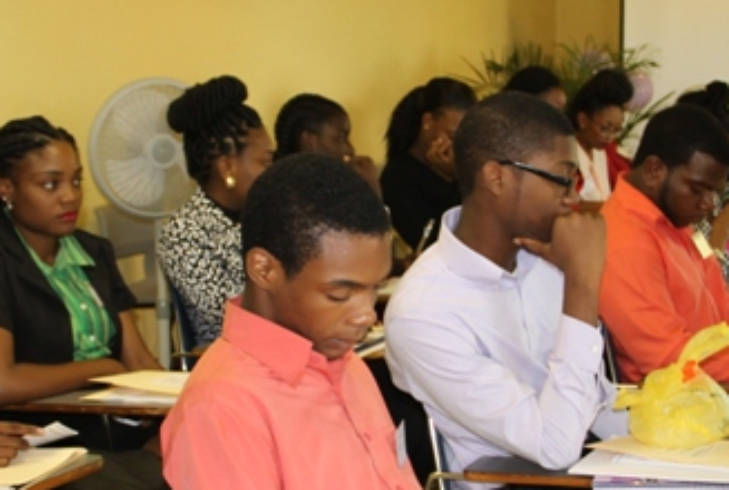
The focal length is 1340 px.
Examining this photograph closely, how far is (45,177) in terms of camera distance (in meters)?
3.22

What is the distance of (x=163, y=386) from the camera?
119 inches

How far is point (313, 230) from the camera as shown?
1.80 m

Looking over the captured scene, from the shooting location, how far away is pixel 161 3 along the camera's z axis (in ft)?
19.9

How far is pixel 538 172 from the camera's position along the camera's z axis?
2.55 m

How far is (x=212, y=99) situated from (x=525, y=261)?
147 centimetres

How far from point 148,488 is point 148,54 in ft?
11.9

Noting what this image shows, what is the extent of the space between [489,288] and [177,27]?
3912 millimetres

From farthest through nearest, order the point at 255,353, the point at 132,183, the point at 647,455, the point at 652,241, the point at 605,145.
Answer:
the point at 605,145, the point at 132,183, the point at 652,241, the point at 647,455, the point at 255,353

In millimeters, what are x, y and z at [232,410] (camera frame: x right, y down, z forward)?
(-169, 213, 1717)

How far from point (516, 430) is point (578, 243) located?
15.3 inches

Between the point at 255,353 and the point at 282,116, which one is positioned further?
the point at 282,116

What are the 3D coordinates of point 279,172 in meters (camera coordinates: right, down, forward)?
(-0.12, -0.10, 1.87)

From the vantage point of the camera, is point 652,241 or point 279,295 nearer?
point 279,295

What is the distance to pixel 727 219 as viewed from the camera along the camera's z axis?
4.21m

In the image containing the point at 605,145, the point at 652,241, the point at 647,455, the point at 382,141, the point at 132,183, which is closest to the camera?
the point at 647,455

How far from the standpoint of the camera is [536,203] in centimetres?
256

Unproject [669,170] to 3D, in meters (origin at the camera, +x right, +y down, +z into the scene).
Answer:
(0.74, -0.18, 3.26)

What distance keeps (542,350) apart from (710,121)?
3.16 feet

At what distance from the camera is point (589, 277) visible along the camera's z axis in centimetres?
248

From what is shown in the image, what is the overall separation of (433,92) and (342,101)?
2.02 m

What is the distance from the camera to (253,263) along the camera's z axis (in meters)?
1.84

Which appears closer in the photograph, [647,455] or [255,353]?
[255,353]
